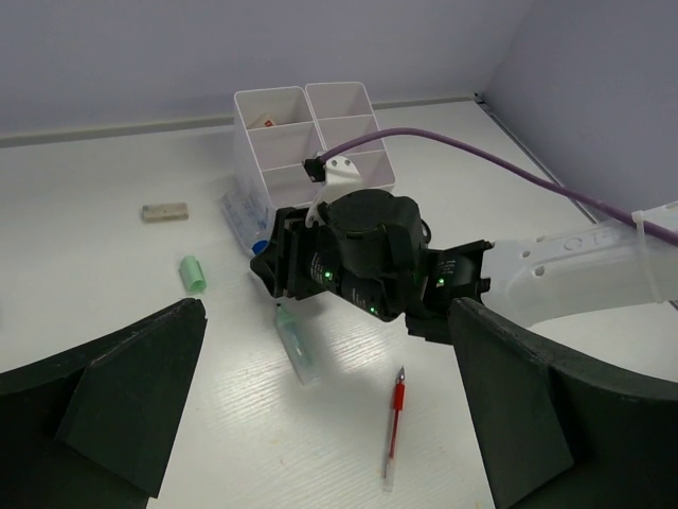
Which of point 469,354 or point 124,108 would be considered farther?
point 124,108

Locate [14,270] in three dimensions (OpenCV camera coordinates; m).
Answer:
(-0.358, 0.011, 0.448)

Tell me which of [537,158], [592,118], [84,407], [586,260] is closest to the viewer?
[84,407]

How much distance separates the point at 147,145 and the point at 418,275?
0.469 m

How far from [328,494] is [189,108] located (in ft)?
1.944

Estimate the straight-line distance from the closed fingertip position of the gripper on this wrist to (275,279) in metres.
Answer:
0.303

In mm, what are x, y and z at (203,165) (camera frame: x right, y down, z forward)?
(-203, -139, 606)

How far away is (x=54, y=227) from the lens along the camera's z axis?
0.490 metres

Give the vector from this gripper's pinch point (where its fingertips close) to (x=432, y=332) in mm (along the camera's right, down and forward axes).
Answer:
(83, 45, 204)

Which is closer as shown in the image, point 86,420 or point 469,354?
point 86,420

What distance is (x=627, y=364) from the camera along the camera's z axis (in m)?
0.579

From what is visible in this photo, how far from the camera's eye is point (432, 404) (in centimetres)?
47.5

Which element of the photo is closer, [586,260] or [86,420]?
[86,420]

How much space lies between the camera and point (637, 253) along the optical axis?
267 mm

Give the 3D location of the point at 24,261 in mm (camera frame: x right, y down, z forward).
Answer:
(-354, 1, 457)

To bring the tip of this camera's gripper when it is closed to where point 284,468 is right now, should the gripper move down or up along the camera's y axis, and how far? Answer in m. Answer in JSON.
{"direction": "down", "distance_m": 0.184}

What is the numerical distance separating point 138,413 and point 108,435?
1.3 cm

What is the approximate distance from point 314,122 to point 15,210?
379 mm

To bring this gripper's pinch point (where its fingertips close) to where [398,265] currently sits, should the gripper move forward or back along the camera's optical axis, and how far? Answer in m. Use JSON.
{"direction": "forward", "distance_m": 0.185}

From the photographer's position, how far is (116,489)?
0.094m

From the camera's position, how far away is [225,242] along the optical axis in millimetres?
537

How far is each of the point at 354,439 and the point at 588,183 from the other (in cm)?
69.0

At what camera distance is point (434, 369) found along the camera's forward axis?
501 millimetres

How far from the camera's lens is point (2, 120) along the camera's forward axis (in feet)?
1.824

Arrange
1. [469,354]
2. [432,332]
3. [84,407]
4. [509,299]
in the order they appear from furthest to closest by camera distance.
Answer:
[432,332] → [509,299] → [469,354] → [84,407]

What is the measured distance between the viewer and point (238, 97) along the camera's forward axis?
1.684 ft

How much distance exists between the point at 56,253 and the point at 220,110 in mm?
356
